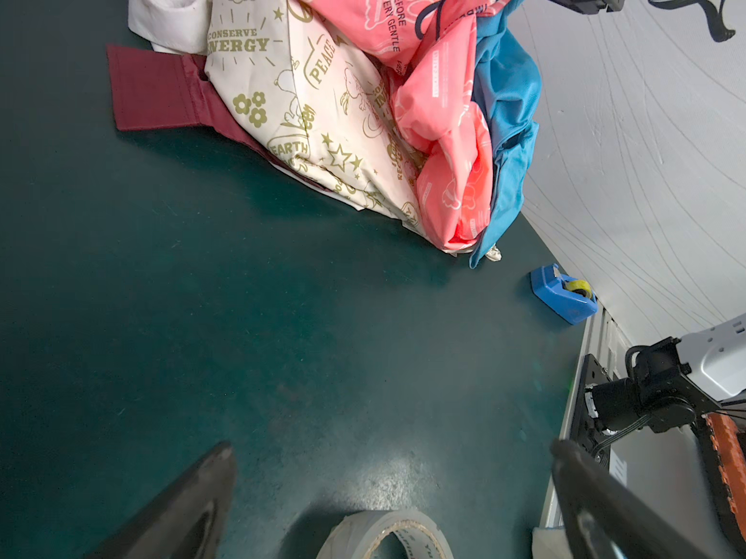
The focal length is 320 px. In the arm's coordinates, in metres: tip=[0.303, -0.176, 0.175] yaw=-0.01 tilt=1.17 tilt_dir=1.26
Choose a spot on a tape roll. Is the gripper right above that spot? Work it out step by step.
Tape roll: pixel (348, 548)
Going straight down, the gripper lands at: (244, 502)
Offset right in the image: about 0.058 m
Offset up in the image: about -0.022 m
Image right, in the arm's axes = (cos(yaw), sin(yaw)) = (cos(-0.01), sin(-0.01)) = (1.000, -0.010)
Image up, in the arm's axes = (-sin(yaw), cos(yaw)) = (0.010, 1.000)
Move = offset right * image right + offset up * image up = 0.058 * (1.000, -0.010) + (-0.022) * (0.010, 1.000) = (0.058, -0.023) m
Goal = tip + move = (0.303, -0.176) + (0.058, -0.023) = (0.361, -0.199) m
Length of the move = sqrt(0.058^2 + (-0.023)^2) = 0.062 m
Lined up (within 0.02 m)? 0.062 >= 0.02, so no
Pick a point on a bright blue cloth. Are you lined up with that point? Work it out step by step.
Bright blue cloth: pixel (506, 85)
Going straight down, the gripper lands at: (244, 502)
Offset right in the image: about 0.141 m
Offset up in the image: about 0.350 m
Image right, in the arm's axes = (cos(yaw), sin(yaw)) = (cos(-0.01), sin(-0.01)) = (1.000, -0.010)
Image up, in the arm's axes = (-sin(yaw), cos(yaw)) = (0.010, 1.000)
Move = offset right * image right + offset up * image up = 0.141 * (1.000, -0.010) + 0.350 * (0.010, 1.000) = (0.144, 0.349) m
Goal = tip + move = (0.303, -0.176) + (0.144, 0.349) = (0.447, 0.173) m
Length of the move = sqrt(0.144^2 + 0.349^2) = 0.378 m
Lined up (within 0.02 m)? 0.378 >= 0.02, so no
